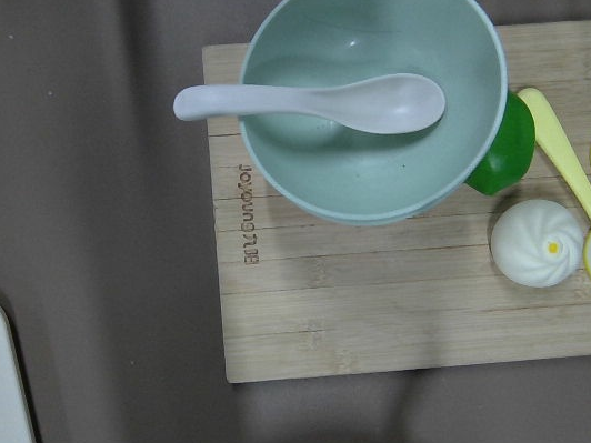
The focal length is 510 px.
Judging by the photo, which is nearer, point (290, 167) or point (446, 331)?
point (290, 167)

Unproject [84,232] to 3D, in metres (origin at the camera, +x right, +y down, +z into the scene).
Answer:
(-0.153, 0.008, 0.381)

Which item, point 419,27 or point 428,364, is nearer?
point 419,27

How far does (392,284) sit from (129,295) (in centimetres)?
19.1

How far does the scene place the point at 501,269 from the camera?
34.3 cm

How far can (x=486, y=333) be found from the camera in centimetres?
35.9

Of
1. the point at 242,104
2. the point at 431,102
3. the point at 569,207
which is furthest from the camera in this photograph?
the point at 569,207

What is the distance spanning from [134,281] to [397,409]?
213 mm

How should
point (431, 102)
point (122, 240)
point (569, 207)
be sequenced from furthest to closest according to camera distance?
point (122, 240) > point (569, 207) > point (431, 102)

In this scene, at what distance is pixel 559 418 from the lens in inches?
14.62

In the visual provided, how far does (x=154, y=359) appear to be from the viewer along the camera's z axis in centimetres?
38.3

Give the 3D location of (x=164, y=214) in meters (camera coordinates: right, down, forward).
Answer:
(-0.095, -0.005, 0.378)

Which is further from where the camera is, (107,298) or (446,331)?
(107,298)

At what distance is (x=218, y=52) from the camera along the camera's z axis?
355 millimetres

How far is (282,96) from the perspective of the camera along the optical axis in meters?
0.27

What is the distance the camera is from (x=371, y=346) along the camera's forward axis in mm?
361

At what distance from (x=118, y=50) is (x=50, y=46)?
49 mm

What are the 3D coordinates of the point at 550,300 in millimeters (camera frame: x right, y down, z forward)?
(180, 56, 357)

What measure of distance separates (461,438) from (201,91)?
30.4 cm

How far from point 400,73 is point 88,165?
23.3 centimetres

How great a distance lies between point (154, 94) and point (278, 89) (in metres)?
0.14

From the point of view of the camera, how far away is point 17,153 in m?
0.38

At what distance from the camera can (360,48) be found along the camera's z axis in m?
0.30
